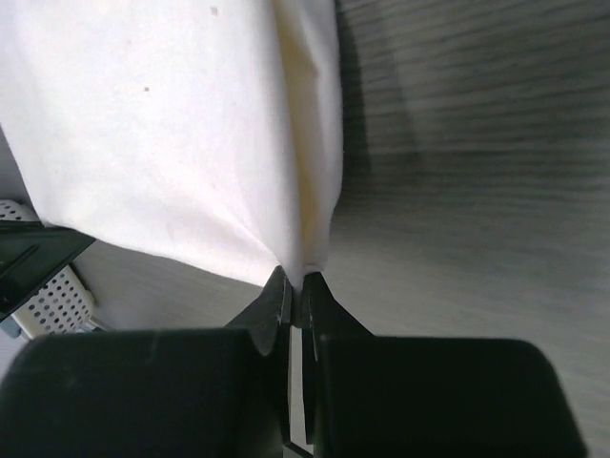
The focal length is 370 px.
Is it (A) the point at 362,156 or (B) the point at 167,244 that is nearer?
(A) the point at 362,156

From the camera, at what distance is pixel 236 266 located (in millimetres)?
181

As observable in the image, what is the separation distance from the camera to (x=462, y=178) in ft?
0.378

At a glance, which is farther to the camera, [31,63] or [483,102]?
[31,63]

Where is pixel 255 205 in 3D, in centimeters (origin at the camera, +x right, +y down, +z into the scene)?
(-2.0, -0.9, 15.1)

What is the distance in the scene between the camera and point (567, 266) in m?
0.110

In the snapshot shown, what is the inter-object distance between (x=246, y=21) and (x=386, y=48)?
4.6 centimetres

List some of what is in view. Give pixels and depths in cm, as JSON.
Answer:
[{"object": "cloth", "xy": [162, 124], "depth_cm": 17.2}]

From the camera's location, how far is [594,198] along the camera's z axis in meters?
0.097

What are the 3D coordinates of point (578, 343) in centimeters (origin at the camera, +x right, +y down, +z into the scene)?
(9.0, 3.8, 12.2)

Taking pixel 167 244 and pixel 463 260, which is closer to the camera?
pixel 463 260

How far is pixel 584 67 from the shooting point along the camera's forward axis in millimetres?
84

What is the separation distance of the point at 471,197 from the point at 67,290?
0.529 m

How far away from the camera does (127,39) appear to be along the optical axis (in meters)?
0.160

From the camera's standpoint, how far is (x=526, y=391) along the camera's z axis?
0.031 metres

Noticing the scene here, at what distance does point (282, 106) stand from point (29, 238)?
245 millimetres

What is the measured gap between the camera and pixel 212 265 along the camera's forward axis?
191mm

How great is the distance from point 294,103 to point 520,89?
2.58 inches
